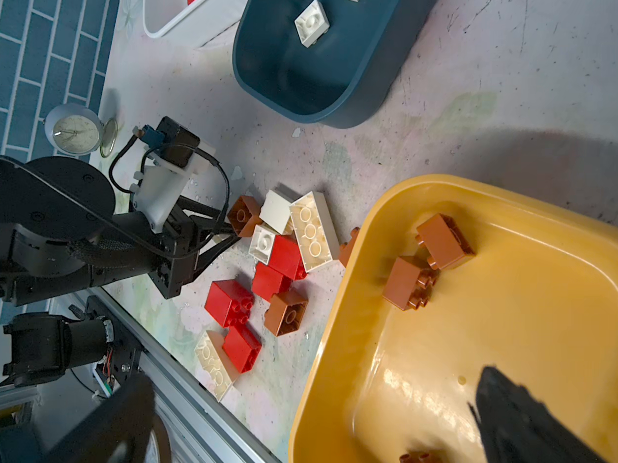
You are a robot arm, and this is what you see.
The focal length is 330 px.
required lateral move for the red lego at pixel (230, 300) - Left
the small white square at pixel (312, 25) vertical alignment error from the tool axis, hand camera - 8 cm up
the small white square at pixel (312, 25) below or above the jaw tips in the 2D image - Above
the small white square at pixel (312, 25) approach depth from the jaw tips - 32 cm
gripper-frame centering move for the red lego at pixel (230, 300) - 8 cm left; 16 cm down
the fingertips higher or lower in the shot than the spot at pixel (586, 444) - Higher
